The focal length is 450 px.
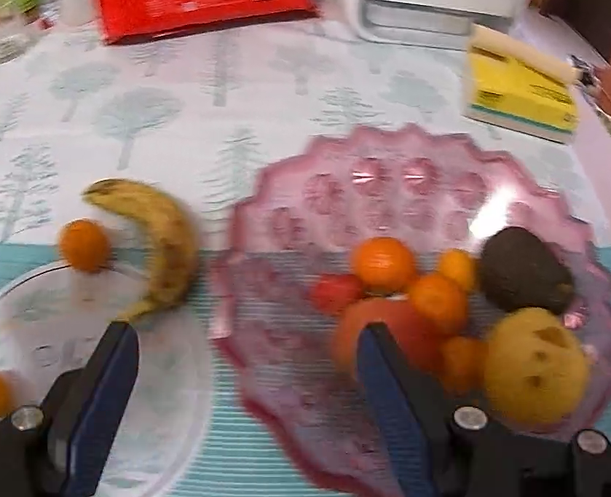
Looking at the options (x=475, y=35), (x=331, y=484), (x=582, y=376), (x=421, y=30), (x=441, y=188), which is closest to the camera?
(x=331, y=484)

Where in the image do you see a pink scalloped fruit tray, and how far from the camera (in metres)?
(392, 178), 0.342 metres

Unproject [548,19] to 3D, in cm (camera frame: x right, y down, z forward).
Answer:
(177.6, -154.2, 250.5)

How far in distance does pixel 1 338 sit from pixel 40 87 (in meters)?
0.34

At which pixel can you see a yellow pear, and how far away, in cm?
(535, 363), 21.0 cm

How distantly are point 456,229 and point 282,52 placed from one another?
32.0 centimetres

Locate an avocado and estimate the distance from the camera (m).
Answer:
(526, 272), 0.265 m

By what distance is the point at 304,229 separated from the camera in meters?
0.31

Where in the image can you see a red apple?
(397, 327)

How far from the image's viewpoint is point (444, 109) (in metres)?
0.47

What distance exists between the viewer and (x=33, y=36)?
529mm

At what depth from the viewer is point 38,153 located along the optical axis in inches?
15.19

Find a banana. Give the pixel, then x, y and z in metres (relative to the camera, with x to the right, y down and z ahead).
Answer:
[164, 244], at (-0.100, -0.002, 0.305)

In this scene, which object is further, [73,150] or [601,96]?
[601,96]

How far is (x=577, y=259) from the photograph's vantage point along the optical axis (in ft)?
0.95

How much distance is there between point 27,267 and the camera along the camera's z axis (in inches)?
12.27

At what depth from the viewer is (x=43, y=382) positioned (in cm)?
26.2

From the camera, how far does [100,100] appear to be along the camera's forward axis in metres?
0.44

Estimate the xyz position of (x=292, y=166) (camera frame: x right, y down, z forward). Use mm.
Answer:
(-9, -57, 308)

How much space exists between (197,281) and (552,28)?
10.196 ft

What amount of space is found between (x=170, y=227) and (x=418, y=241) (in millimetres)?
191

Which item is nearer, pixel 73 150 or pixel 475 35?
pixel 73 150
